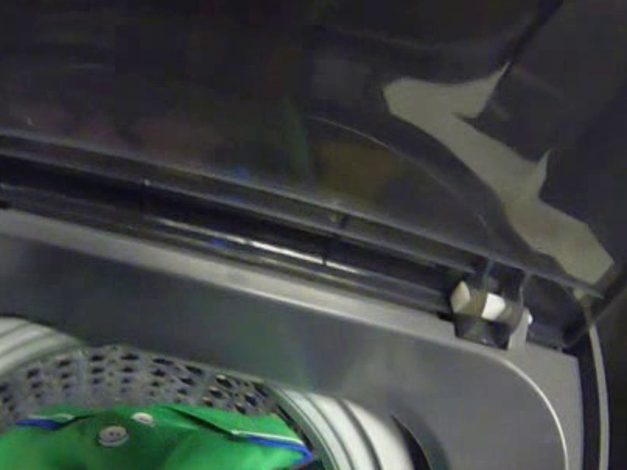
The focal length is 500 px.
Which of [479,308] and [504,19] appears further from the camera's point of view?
[479,308]

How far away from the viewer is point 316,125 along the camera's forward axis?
0.188 metres

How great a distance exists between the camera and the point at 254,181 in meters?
0.208

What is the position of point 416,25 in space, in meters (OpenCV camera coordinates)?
(0.042, -0.081, 0.157)

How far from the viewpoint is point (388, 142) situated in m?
0.194

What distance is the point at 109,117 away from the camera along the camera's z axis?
18.3 cm

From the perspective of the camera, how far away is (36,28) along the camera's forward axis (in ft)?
0.494

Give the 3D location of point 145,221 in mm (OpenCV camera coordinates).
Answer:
(-75, -7, 216)

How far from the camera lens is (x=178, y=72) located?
170mm

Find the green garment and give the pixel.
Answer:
(131, 456)

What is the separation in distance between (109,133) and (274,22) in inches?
3.37

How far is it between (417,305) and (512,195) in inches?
2.94

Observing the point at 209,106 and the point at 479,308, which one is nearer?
the point at 209,106

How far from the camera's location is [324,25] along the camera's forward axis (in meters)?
0.158

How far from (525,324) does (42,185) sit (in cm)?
24.8

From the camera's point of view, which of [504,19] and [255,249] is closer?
[504,19]

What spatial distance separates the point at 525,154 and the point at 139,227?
174mm

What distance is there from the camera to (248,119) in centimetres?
18.6
